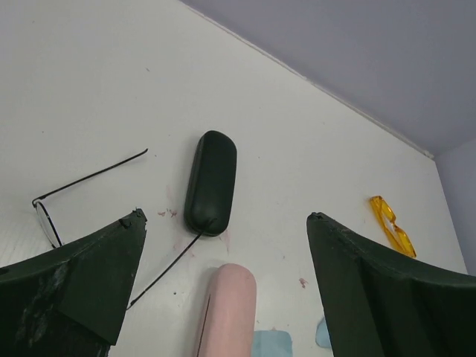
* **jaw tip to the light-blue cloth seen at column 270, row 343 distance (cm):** 30.3
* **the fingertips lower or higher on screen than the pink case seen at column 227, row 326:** higher
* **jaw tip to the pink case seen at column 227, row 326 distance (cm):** 22.4
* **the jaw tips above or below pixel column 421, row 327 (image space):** above
